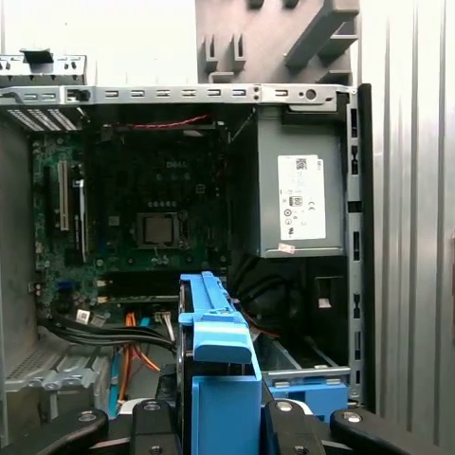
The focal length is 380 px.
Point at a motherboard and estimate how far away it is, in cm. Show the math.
Pixel: (130, 204)
Opposite edges: (34, 223), (227, 219)
Apparent size = sqrt((227 - 34)^2 + (223 - 219)^2) = 193 px
True size: about 24.3 cm
Distance from the camera = focal length * true size / apparent size = 380 * 24.3 / 193 = 47.8 cm
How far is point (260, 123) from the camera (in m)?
0.34
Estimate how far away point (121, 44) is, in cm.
48.8
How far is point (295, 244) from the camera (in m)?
0.35
